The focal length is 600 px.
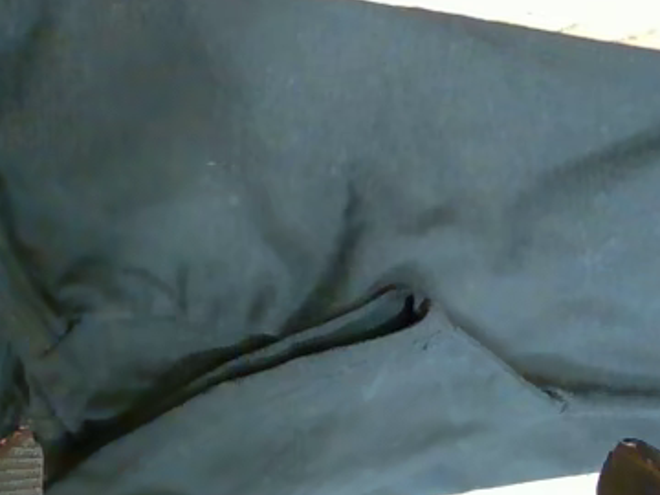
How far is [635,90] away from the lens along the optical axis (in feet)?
0.705

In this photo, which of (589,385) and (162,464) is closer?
(162,464)

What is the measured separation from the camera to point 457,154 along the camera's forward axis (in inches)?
8.18

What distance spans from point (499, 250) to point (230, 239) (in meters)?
0.097

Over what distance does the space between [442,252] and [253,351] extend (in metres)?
0.076

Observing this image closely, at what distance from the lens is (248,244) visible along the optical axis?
201mm

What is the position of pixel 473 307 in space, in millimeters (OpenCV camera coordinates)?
(53, 22, 221)

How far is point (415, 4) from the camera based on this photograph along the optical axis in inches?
7.95

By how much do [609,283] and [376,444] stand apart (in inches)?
4.31

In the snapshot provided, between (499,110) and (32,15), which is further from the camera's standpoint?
(499,110)

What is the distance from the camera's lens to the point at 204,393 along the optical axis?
8.15 inches

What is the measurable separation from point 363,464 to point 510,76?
0.511 ft

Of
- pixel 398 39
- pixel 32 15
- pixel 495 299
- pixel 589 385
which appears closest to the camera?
pixel 32 15

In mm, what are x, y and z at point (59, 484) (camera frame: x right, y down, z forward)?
(-96, 84, 208)

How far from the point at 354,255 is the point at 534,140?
7.6 centimetres

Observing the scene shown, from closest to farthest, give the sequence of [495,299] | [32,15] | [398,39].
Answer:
[32,15], [398,39], [495,299]

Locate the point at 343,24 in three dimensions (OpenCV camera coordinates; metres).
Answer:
(0.004, -0.072, 0.192)

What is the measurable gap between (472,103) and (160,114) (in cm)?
10.4

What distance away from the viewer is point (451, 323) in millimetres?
217

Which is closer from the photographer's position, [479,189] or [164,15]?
[164,15]

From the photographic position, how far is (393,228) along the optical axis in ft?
0.687

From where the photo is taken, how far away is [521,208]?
21.6cm

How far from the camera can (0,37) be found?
171 millimetres
